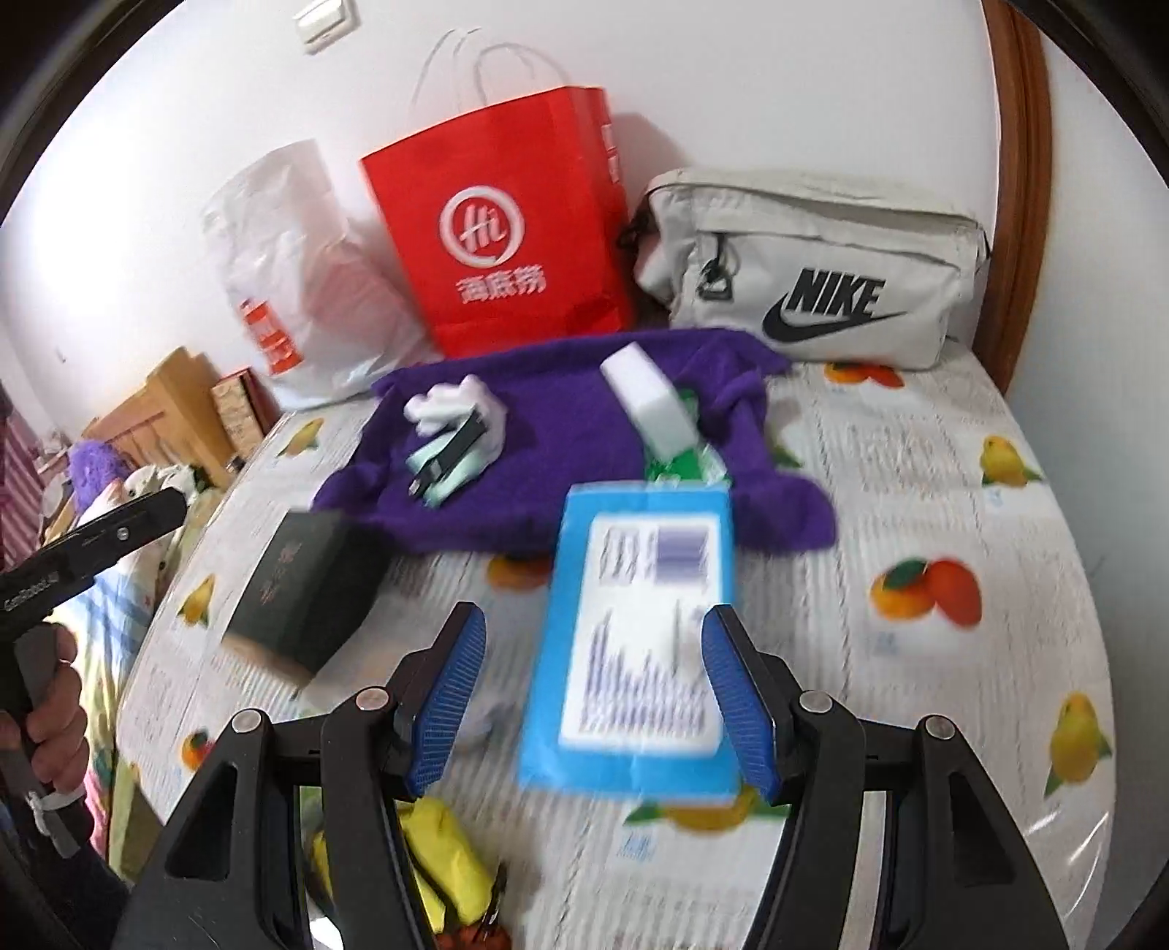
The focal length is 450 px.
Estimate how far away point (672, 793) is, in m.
0.14
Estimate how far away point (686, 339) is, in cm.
38.0
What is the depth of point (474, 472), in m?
0.34
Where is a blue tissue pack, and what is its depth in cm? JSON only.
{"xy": [622, 714], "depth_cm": 16.4}
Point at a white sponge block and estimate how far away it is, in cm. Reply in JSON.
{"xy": [651, 403], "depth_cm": 26.8}
